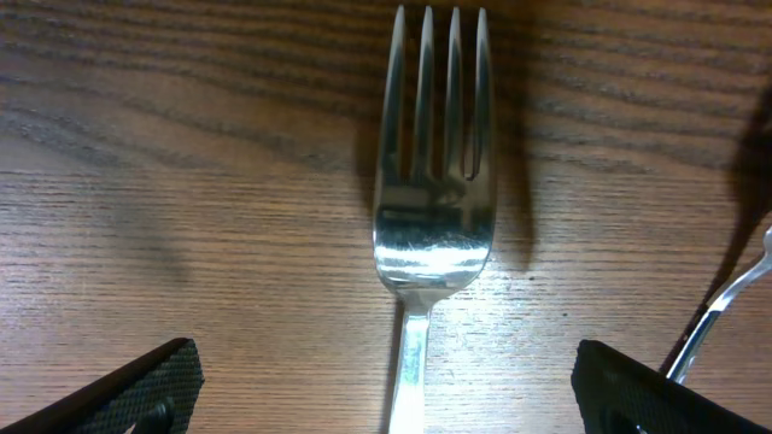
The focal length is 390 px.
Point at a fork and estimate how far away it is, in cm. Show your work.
Position in the image: (436, 209)
Endpoints: (374, 219), (494, 222)
Apparent size = √((494 - 374)² + (222 - 219)²) = 120 px
True size ≈ 2.6 cm
Depth = focal length · true size / apparent size = 390 · 2.6 / 120 = 8.4 cm
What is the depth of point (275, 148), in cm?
9.2
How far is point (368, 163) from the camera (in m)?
0.095
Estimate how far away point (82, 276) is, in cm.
10.7
